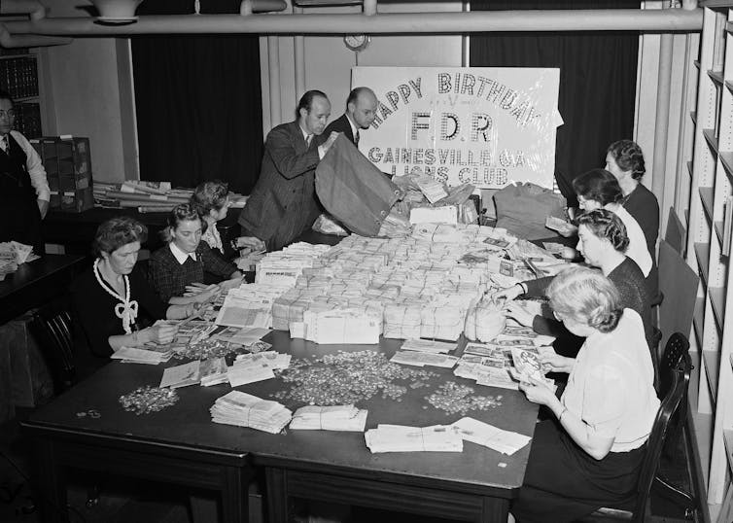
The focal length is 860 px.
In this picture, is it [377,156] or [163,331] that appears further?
[377,156]

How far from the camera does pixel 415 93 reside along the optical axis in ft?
26.6

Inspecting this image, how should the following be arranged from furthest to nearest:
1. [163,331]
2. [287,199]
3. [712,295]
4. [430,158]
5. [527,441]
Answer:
[430,158]
[287,199]
[712,295]
[163,331]
[527,441]

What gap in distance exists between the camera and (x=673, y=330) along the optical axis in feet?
19.8

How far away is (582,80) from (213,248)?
382 centimetres

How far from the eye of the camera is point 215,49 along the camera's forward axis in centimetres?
850

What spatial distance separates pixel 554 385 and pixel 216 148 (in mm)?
5568

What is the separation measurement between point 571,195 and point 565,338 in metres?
3.07

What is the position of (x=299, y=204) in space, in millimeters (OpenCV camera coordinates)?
(-513, -439, 6652)

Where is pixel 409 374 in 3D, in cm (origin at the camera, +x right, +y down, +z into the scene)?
(20, 53, 402)

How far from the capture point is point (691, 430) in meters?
5.38

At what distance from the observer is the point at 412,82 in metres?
8.09

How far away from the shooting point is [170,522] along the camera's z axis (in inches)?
183

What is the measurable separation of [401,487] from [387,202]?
3265 mm

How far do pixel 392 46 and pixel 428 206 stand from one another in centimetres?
224

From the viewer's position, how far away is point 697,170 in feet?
20.4

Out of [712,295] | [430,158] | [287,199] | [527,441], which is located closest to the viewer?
[527,441]

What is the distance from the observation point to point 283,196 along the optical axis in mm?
6605

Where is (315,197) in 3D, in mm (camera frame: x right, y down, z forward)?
(-405, -506, 6852)

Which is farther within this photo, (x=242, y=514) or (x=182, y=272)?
(x=182, y=272)

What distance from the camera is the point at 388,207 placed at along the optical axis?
6266 mm

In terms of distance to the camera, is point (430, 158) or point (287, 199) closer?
point (287, 199)

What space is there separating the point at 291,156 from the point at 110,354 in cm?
235
